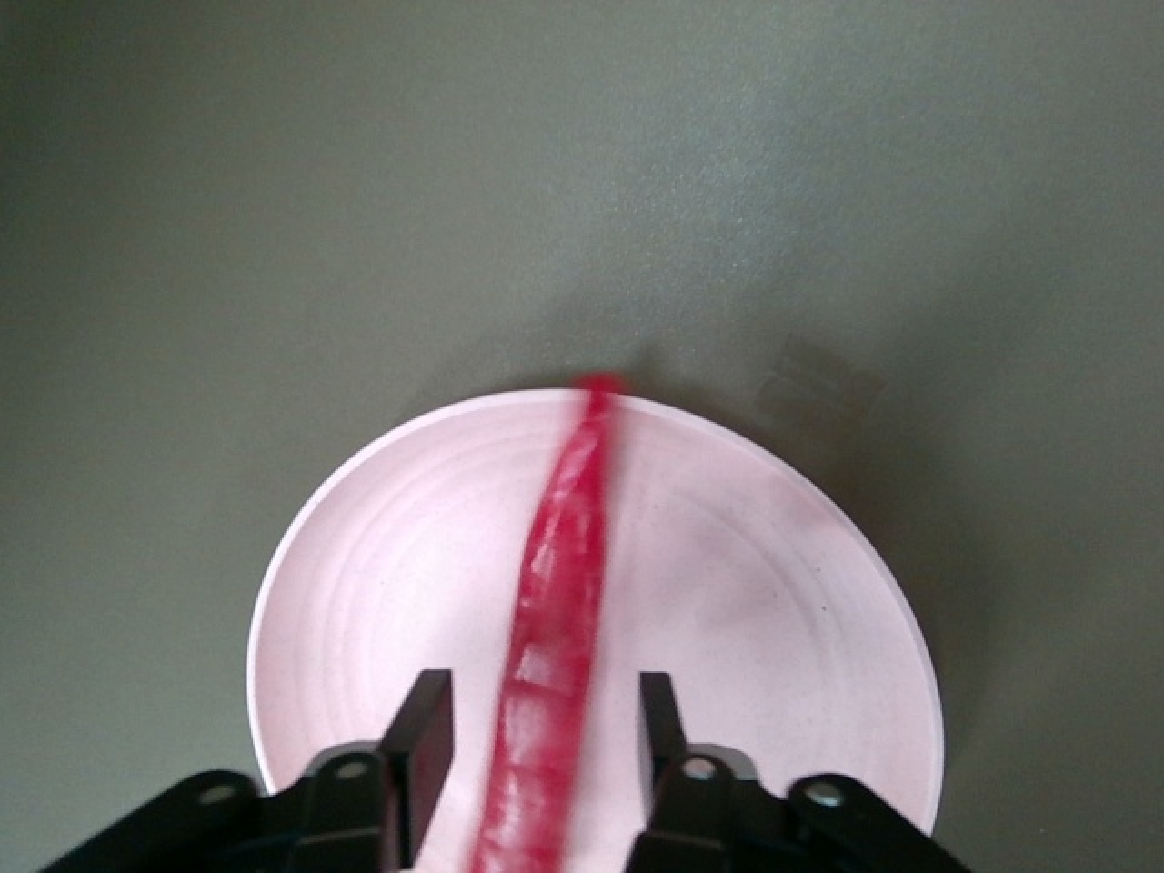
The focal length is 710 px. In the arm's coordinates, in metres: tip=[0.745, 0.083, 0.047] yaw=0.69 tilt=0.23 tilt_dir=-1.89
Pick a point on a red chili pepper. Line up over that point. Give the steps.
Red chili pepper: pixel (566, 566)
Where the gripper would land: (581, 626)
Error right in the image ≈ -0.004 m
Error up in the image ≈ 0.019 m
Image right, in the arm's axes = (cos(yaw), sin(yaw)) = (cos(0.69), sin(0.69)) = (0.771, 0.637)
Image up, in the arm's axes = (-sin(yaw), cos(yaw)) = (-0.637, 0.771)
Move = error right × image right + error up × image up = -0.004 × (0.771, 0.637) + 0.019 × (-0.637, 0.771) = (-0.015, 0.012) m
New position = tip + move = (0.745, 0.083) + (-0.015, 0.012) = (0.730, 0.095) m
Length of the move = √((-0.015)² + 0.012²) = 0.019 m
Lined up before the move (within 0.02 m)? 0.019 < 0.02, so yes
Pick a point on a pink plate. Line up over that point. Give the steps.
Pink plate: pixel (764, 602)
Where the gripper would land: (581, 626)
Error right in the image ≈ 0.052 m
Error up in the image ≈ 0.008 m
Image right, in the arm's axes = (cos(yaw), sin(yaw)) = (cos(0.69), sin(0.69)) = (0.771, 0.637)
Image up, in the arm's axes = (-sin(yaw), cos(yaw)) = (-0.637, 0.771)
Move = error right × image right + error up × image up = 0.052 × (0.771, 0.637) + 0.008 × (-0.637, 0.771) = (0.035, 0.039) m
New position = tip + move = (0.745, 0.083) + (0.035, 0.039) = (0.780, 0.122) m
Length of the move = √(0.035² + 0.039²) = 0.052 m
Lined up before the move (within 0.02 m)? 0.052 ≥ 0.02, so no
